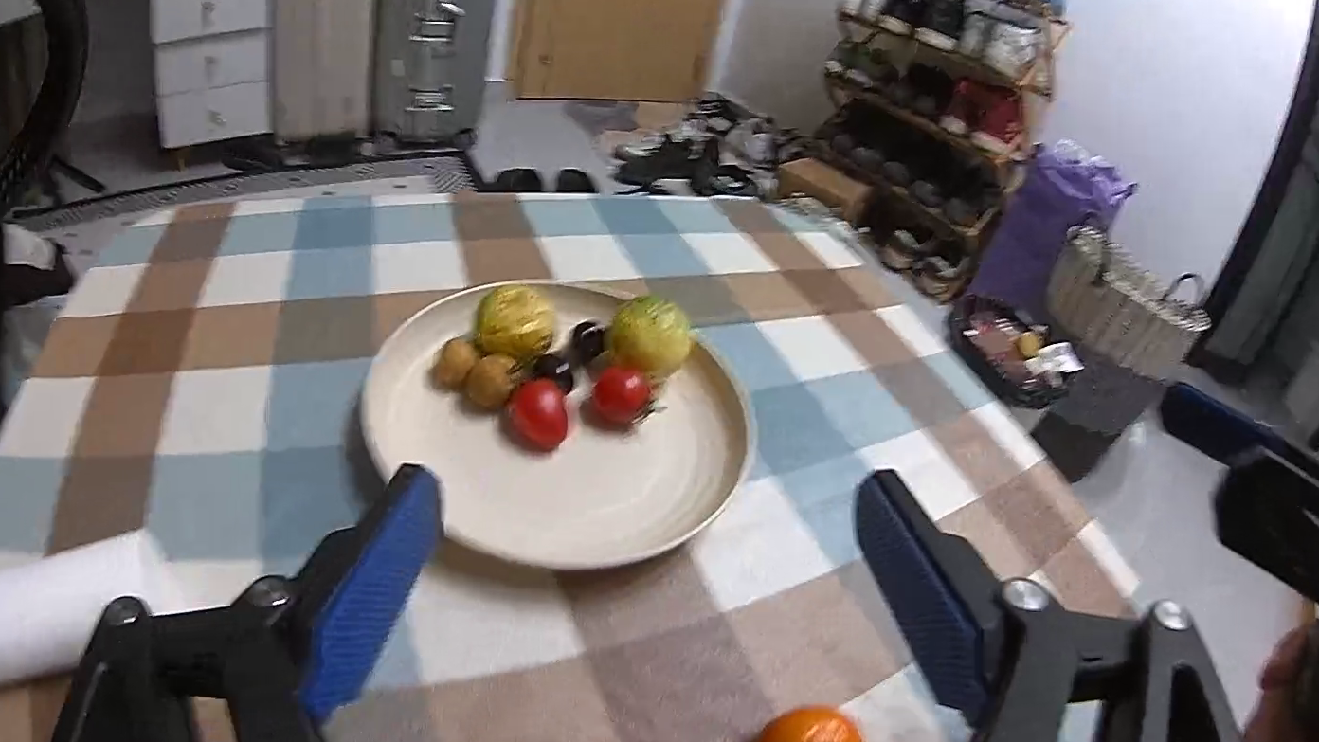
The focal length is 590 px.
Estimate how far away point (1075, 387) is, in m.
0.999
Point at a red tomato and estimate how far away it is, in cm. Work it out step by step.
Location: (538, 407)
Edge pixels: (532, 380), (543, 451)
Apparent size = sqrt((543 - 532)^2 + (451 - 380)^2) = 72 px
Real size ≈ 4.0 cm
Depth = focal length * real size / apparent size = 590 * 4.0 / 72 = 32.8 cm
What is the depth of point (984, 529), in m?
0.335
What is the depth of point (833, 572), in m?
0.294
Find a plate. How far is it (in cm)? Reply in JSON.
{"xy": [612, 497], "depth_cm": 30.6}
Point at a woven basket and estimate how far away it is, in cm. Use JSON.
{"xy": [1107, 301], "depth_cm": 90.8}
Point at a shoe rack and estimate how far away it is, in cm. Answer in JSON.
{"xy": [1033, 79], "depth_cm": 132.0}
